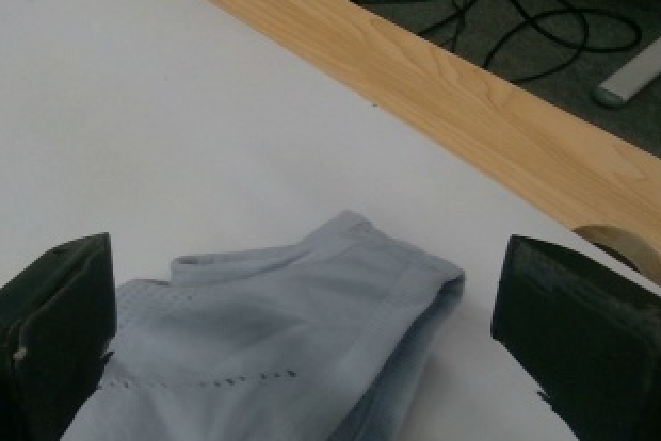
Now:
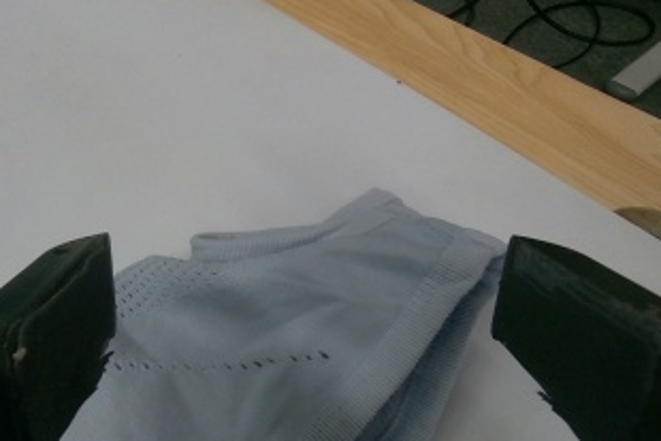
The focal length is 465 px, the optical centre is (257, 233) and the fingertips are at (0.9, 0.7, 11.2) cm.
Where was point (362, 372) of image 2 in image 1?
[324, 389]
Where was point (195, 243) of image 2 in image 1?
[174, 267]
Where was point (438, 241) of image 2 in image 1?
[396, 266]
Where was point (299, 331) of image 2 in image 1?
[269, 350]
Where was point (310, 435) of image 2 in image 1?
out of view
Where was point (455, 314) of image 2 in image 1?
[408, 336]
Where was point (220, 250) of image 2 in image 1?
[198, 274]
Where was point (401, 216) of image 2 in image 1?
[366, 241]
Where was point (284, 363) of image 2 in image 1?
[254, 380]
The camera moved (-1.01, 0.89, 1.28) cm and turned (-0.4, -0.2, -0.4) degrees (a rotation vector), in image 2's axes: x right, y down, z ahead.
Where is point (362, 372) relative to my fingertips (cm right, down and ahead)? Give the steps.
In image 1: (324, 389)
Lens distortion: small
With the camera's turn undone = (324, 389) rotated by (0.4, 0.2, 0.4) degrees = (324, 386)
Shift in x = 324 - 362 = -38 px
Pixels from centre = 324 - 257 = 67 px
Depth = (focal length * move right - pixels from centre * move ahead) / shift = (465 * (-1.01) - 67 * 1.28) / (-38) = (-469.65 - 85.76) / (-38) = -555.41 / (-38) = 14.6 cm
Right of the camera = (x - centre x) * depth / focal length = (362 - 257) * 14.6 / 465 = 3.3 cm
Down from the camera = (y - centre y) * depth / focal length = (372 - 233) * 14.6 / 465 = 4.4 cm
From the fingertips = (right, down, depth) - fingertips = (3.3, 4.4, 14.6) - (0.9, 0.7, 11.2) = (2.4, 3.7, 3.4) cm
Would the fingertips close on that exact spot? no
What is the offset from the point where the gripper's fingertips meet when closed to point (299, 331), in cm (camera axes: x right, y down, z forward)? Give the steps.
In image 1: (269, 350)
Lens distortion: small
With the camera's turn undone = (269, 350) rotated by (0.4, 0.2, 0.4) degrees = (270, 347)
Shift in x = 270 - 299 = -29 px
Pixels from centre = 270 - 257 = 13 px
Depth = (focal length * move right - pixels from centre * move ahead) / shift = (465 * (-1.01) - 13 * 1.28) / (-29) = (-469.65 - 16.64) / (-29) = -486.29 / (-29) = 16.8 cm
Right of the camera = (x - centre x) * depth / focal length = (299 - 257) * 16.8 / 465 = 1.5 cm
Down from the camera = (y - centre y) * depth / focal length = (331 - 233) * 16.8 / 465 = 3.5 cm
From the fingertips = (right, down, depth) - fingertips = (1.5, 3.5, 16.8) - (0.9, 0.7, 11.2) = (0.6, 2.8, 5.6) cm
Would the fingertips close on that exact spot? no
